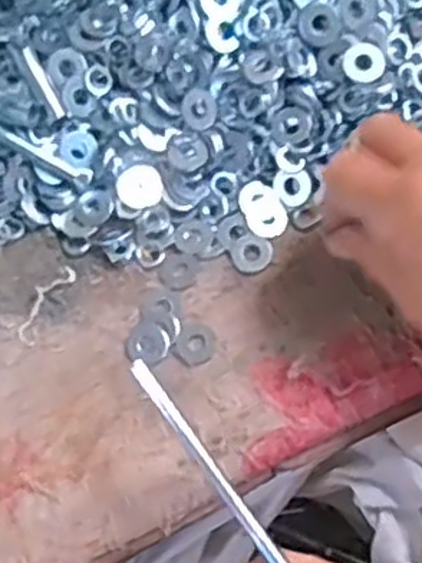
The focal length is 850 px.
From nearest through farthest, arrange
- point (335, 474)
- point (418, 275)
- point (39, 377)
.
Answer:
point (418, 275), point (39, 377), point (335, 474)

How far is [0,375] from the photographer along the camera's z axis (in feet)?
1.232

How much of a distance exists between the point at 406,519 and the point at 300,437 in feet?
0.644

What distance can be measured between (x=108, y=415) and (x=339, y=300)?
4.50 inches

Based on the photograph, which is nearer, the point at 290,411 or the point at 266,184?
the point at 290,411

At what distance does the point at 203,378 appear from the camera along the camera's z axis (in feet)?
1.208

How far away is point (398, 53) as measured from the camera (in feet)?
1.309

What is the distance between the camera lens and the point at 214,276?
39.3cm

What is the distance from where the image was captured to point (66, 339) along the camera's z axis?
15.09 inches

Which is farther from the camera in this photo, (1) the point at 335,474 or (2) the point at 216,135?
(1) the point at 335,474

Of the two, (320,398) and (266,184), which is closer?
(320,398)

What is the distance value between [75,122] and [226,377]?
0.147 meters

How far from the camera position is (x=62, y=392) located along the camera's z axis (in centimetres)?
37.4

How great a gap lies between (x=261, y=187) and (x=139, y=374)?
129mm

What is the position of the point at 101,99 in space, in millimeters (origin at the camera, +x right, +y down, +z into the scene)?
(-53, -87, 421)

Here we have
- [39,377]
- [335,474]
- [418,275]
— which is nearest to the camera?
[418,275]

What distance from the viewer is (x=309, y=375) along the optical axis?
0.357 m

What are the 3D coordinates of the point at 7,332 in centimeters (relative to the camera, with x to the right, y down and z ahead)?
(-9.1, 2.3, 38.4)

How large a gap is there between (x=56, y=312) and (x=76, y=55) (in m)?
0.125

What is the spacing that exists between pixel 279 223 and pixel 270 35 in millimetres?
85

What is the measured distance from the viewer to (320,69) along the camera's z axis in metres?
0.402

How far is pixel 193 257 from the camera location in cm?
39.8

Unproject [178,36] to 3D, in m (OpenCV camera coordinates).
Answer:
(-0.015, -0.114, 0.412)
